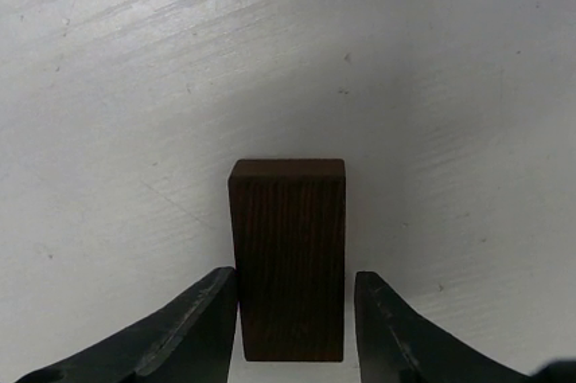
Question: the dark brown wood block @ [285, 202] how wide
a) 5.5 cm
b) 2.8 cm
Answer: b)

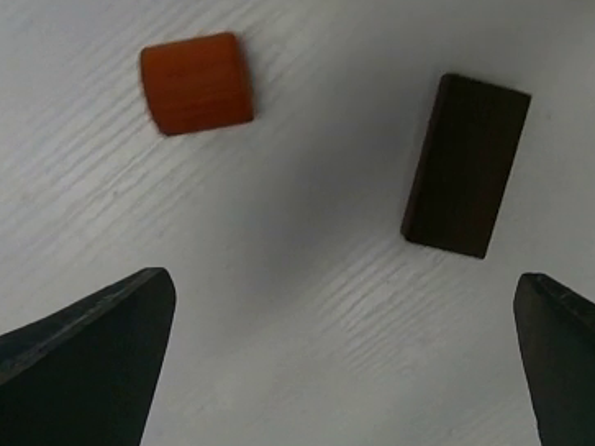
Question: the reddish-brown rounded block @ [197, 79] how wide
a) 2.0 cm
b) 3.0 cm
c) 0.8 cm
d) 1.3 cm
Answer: b)

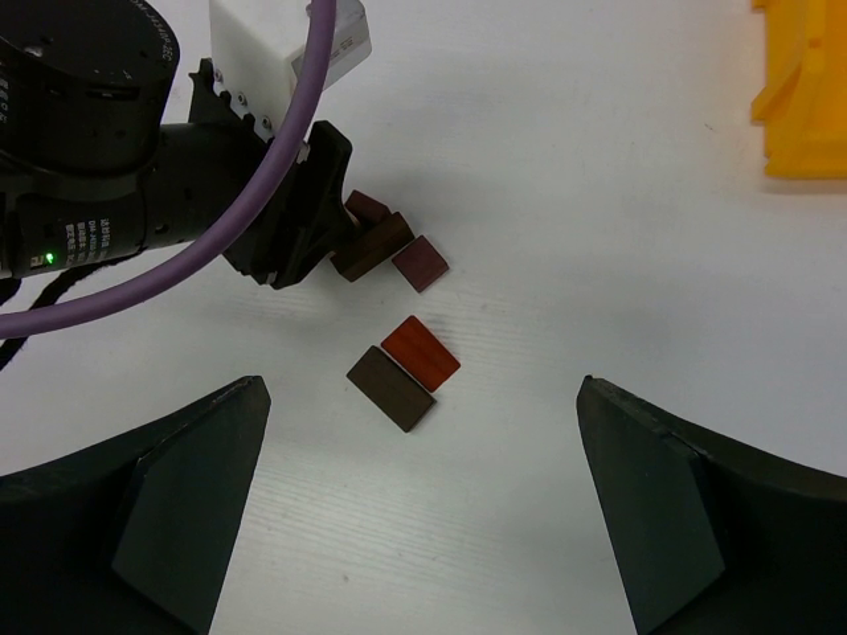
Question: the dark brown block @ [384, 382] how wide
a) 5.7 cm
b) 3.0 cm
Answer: b)

